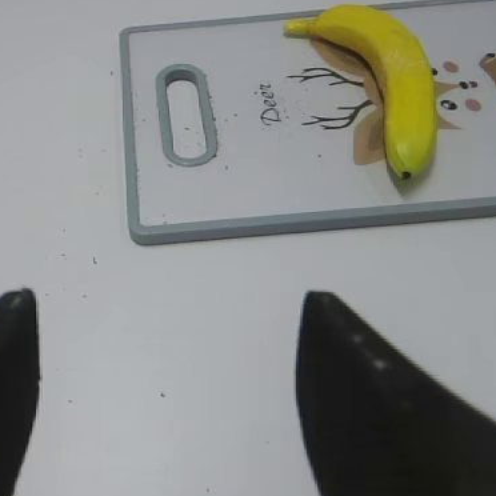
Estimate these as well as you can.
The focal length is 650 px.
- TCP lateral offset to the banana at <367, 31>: Right 16 cm.
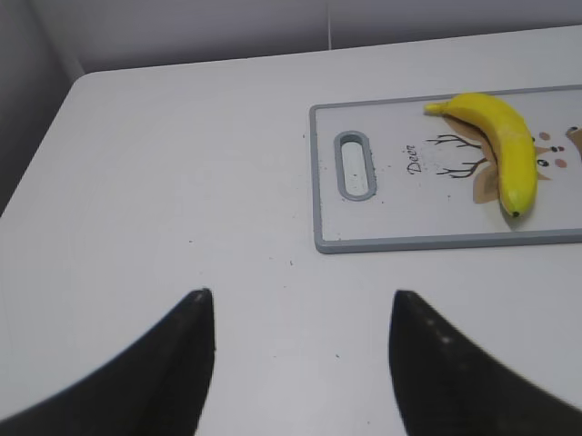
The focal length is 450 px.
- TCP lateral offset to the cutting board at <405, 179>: Right 11 cm.
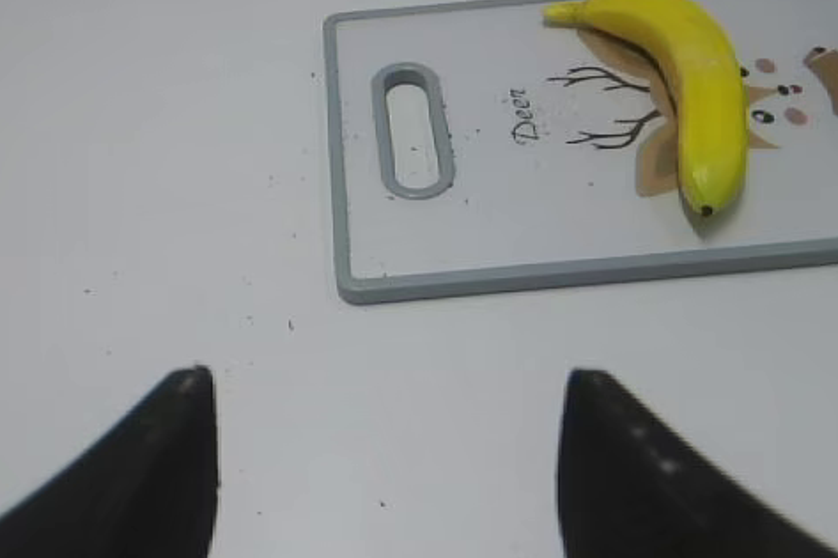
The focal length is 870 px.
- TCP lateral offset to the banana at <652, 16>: Right 16 cm.
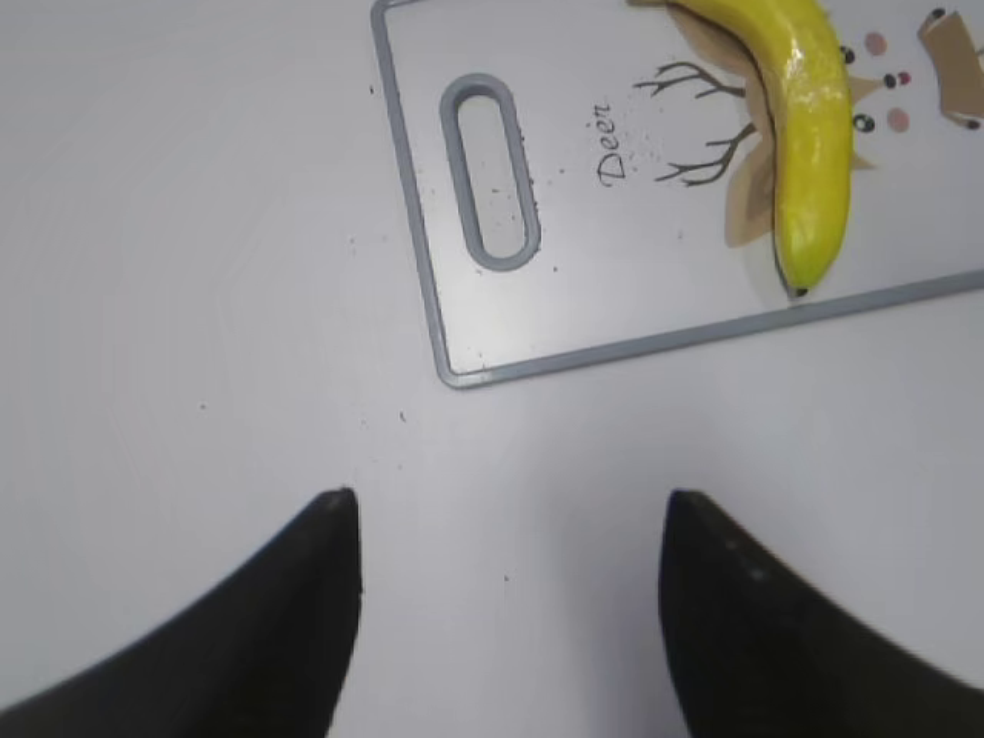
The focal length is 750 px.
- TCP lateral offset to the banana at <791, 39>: Right 14 cm.
